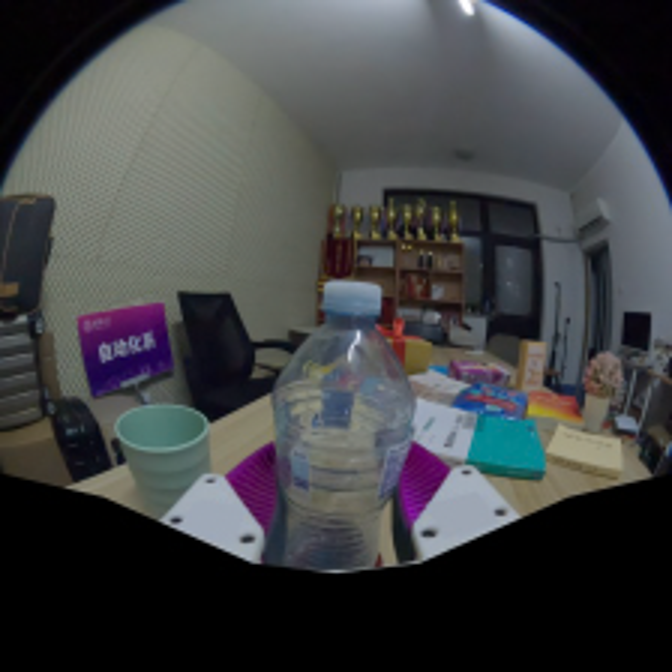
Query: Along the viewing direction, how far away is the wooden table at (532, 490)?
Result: Depth: 213 millimetres.
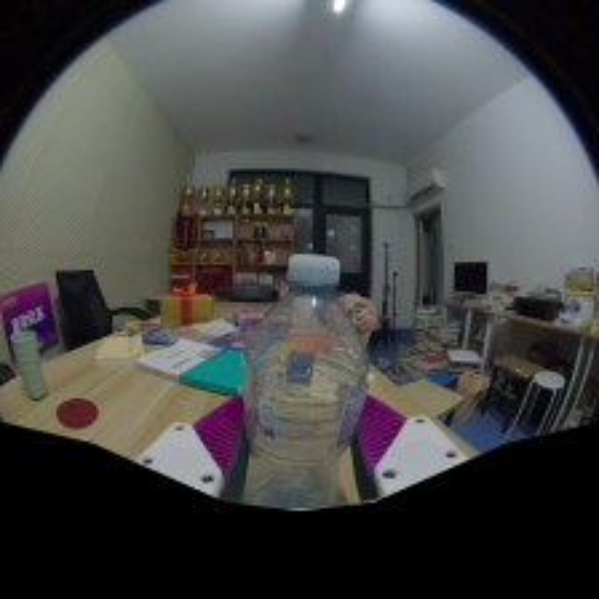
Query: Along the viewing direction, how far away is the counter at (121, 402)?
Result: Depth: 259 millimetres.
